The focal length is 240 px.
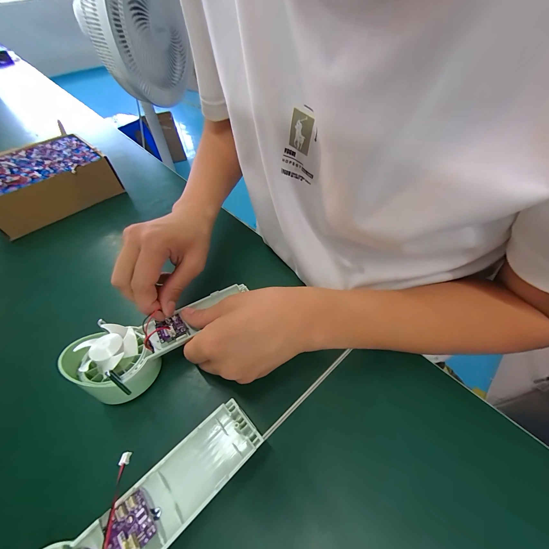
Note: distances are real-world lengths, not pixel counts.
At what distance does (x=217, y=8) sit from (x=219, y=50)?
2.6 centimetres

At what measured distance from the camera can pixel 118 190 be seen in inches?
19.22

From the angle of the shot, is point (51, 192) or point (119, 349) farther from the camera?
point (51, 192)

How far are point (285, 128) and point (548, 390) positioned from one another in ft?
3.048

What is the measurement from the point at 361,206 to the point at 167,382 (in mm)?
236

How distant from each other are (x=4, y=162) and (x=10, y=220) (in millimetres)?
153

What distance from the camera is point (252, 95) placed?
194 mm

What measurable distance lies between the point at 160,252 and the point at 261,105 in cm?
15.4

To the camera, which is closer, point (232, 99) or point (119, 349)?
point (119, 349)

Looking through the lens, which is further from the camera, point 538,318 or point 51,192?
point 51,192

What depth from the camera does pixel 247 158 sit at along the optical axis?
0.896ft

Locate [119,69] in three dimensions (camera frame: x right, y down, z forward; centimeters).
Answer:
(-39.1, -51.6, 60.6)

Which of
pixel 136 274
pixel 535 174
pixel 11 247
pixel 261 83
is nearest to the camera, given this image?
pixel 535 174

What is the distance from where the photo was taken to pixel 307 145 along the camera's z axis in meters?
0.201

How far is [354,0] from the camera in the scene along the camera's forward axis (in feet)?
0.406

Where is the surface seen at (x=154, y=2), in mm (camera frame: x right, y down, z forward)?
(-304, -690, 611)

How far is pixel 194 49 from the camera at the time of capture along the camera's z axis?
0.856 ft

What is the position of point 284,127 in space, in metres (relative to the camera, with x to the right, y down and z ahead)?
(0.009, -0.125, 0.203)

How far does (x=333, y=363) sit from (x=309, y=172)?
0.599ft

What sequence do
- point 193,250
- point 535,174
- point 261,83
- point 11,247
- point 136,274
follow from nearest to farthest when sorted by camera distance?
point 535,174
point 261,83
point 136,274
point 193,250
point 11,247

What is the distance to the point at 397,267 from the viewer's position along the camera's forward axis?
0.232m

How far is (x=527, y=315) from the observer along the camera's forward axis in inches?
7.74

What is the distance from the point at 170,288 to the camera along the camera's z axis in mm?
241
